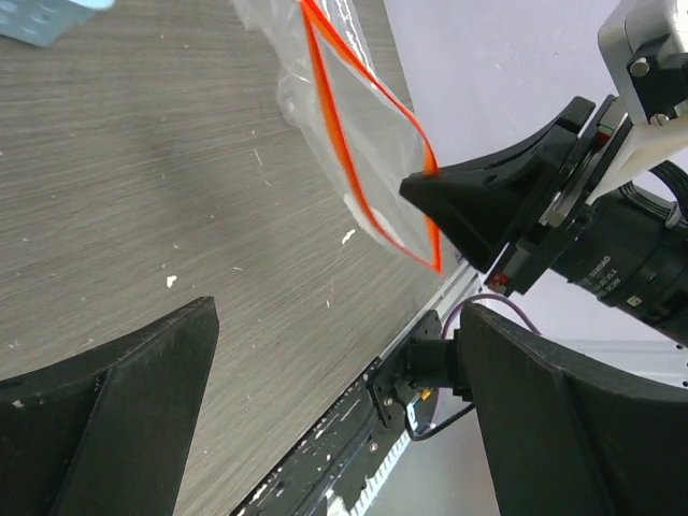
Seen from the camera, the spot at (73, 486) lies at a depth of 7.1 centimeters.
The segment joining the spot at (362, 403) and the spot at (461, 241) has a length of 29.2 centimeters.
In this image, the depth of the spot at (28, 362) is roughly 24.6 centimeters.
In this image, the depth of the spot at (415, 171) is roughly 27.4 centimeters.
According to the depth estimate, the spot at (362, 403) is 48.6 centimeters from the camera.
